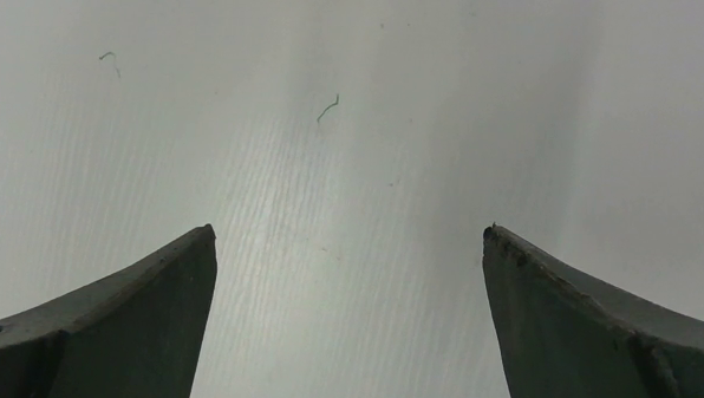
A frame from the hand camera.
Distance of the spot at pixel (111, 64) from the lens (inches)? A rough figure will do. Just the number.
11
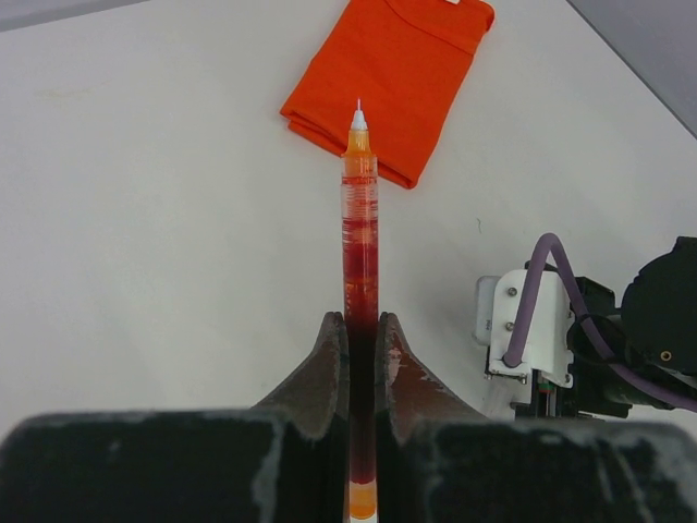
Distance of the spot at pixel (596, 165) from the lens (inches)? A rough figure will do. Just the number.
21
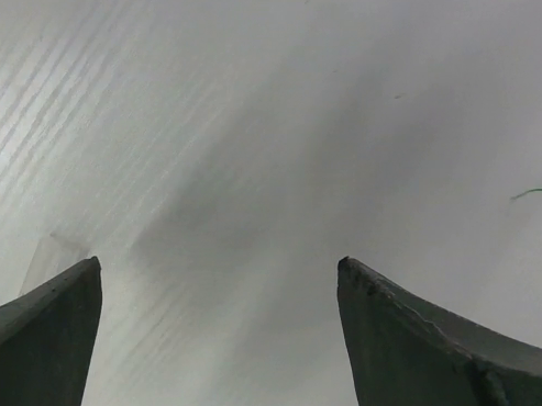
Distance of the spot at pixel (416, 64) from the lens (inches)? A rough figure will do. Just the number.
7
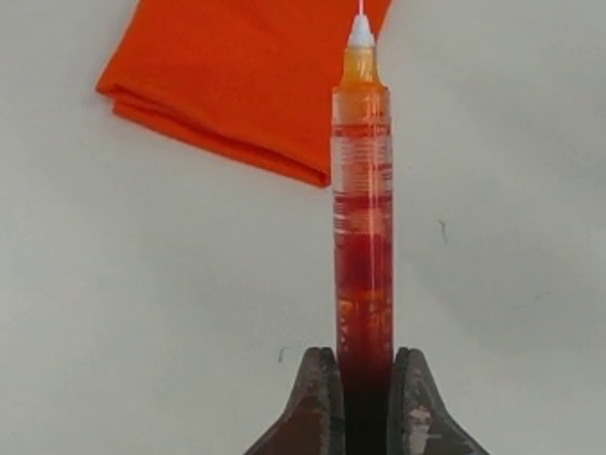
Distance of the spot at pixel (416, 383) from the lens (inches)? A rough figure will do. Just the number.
5
